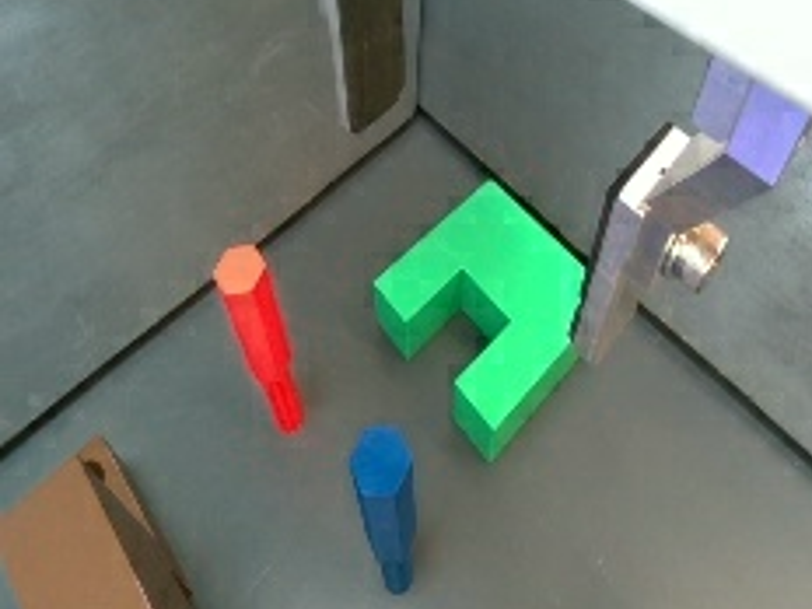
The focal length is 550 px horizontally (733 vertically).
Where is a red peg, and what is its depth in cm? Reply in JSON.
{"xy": [260, 334], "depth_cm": 24.9}
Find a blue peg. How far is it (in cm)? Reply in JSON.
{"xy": [386, 512], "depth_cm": 20.0}
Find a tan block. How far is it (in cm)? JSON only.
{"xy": [106, 607], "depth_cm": 17.3}
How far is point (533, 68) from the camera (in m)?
0.39
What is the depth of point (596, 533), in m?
0.29
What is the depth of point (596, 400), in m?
0.32
